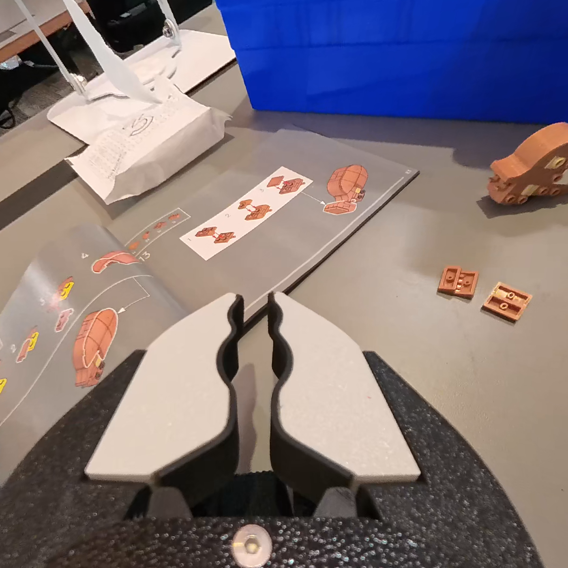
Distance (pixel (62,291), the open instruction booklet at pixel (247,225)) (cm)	12.5
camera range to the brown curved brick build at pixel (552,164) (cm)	19.4
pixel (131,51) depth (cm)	191.9
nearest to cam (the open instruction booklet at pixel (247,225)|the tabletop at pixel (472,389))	tabletop
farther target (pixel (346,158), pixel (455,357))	pixel (346,158)
